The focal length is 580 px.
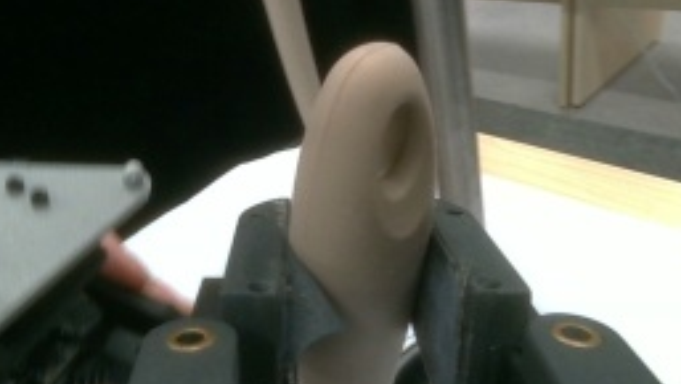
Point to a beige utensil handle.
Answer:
[361,234]

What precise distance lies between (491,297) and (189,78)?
1114mm

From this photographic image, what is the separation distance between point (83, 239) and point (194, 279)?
0.37m

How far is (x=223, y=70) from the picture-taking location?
117.8cm

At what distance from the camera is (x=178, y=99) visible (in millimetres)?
1109

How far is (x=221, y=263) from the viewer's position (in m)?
0.50

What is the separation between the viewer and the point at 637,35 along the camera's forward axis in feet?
6.44

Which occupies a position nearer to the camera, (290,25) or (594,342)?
(594,342)

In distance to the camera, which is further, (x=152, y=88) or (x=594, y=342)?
(x=152, y=88)

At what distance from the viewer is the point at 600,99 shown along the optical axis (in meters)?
1.88

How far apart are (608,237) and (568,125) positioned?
4.736ft

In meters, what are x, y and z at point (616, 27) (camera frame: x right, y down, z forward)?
(0.839, -0.503, 1.836)

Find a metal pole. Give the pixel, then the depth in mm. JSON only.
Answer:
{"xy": [438, 35], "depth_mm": 213}

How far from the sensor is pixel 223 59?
116.7 cm

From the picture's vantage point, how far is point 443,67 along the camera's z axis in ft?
0.72

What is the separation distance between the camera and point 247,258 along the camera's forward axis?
0.272ft

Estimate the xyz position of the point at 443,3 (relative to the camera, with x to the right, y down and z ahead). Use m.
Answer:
(0.036, -0.066, 0.207)

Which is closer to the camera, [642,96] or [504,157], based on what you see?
[504,157]
